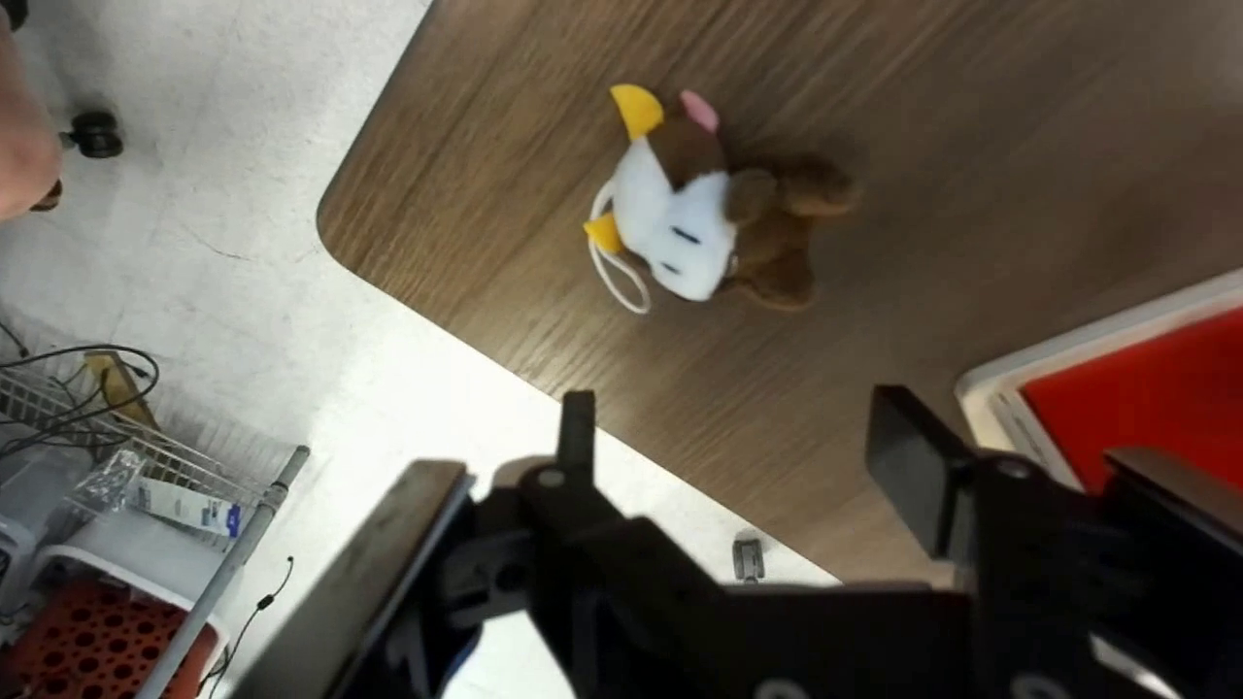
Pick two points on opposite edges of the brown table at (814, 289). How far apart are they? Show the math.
True size ≈ 24.9 cm
Edges: (381, 289), (1175, 289)
Size in the image = 1175 − 381 = 794 px
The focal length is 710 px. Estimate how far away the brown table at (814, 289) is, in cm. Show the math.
Distance = focal length × true size ÷ size in the image = 710 × 24.9 ÷ 794 = 22.3 cm
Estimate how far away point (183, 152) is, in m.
0.981
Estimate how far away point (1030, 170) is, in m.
0.199
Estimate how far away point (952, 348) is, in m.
0.233
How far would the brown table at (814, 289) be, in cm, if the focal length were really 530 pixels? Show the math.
Distance = focal length × true size ÷ size in the image = 530 × 24.9 ÷ 794 = 16.6 cm
